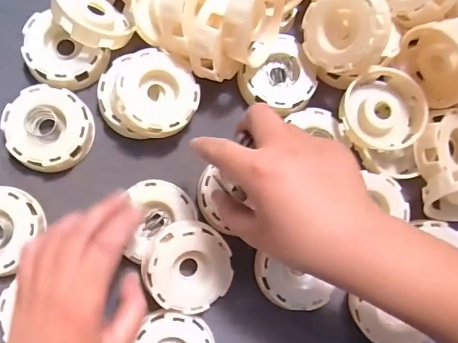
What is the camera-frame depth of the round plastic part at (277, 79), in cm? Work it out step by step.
Edge pixels: (244, 100), (302, 50)
Physical size across the line of sight ≈ 6.5 cm
Apparent size = √((302 - 244)² + (100 - 50)²) = 77 px
Focal length ≈ 440 px
Depth = focal length · physical size / apparent size = 440 · 6.5 / 77 = 37.1 cm
